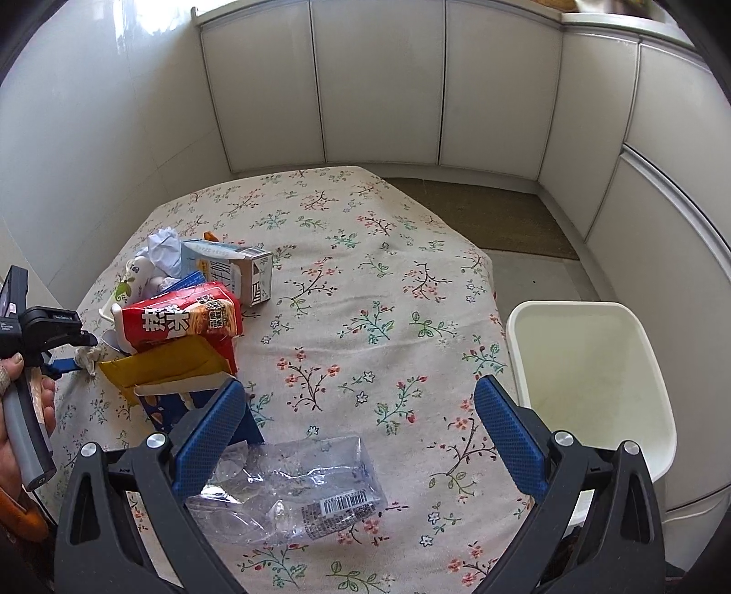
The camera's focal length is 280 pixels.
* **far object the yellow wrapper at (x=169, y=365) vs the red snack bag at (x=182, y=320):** yellow wrapper
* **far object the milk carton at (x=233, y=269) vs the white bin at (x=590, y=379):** white bin
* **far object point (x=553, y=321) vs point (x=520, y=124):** point (x=520, y=124)
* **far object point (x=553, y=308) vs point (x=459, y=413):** point (x=553, y=308)
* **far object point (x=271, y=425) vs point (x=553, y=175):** point (x=553, y=175)
